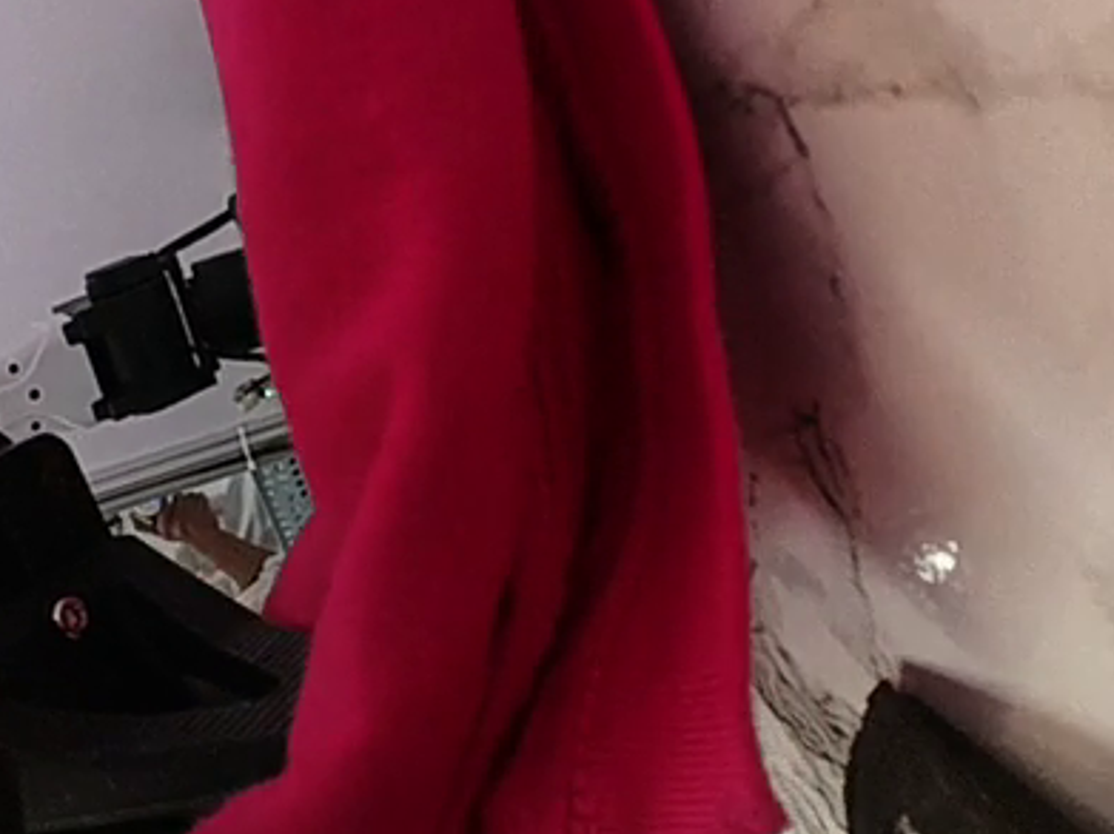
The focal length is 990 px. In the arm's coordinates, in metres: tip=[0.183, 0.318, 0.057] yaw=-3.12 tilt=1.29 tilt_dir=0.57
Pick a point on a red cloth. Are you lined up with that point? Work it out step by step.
Red cloth: pixel (519, 769)
Where the gripper would land, going straight down: (836, 623)
Gap right in the picture ≈ 0.001 m
Gap up in the picture ≈ 0.012 m (measured parallel to the ground, though from here the point appears below the landing spot)
Picture right, in the arm's axes = (cos(yaw), sin(yaw)) = (cos(-3.12), sin(-3.12)) = (-1.000, -0.022)
Picture up, in the arm's axes = (-sin(yaw), cos(yaw)) = (0.022, -1.000)
Move = gap right × picture right + gap up × picture up = 0.001 × (-1.000, -0.022) + 0.012 × (0.022, -1.000) = (-0.001, -0.012) m
New position = tip + move = (0.183, 0.318) + (-0.001, -0.012) = (0.182, 0.306) m
Distance to move = √((-0.001)² + (-0.012)²) = 0.012 m
Lined up (within 0.02 m)? 0.012 < 0.02, so yes
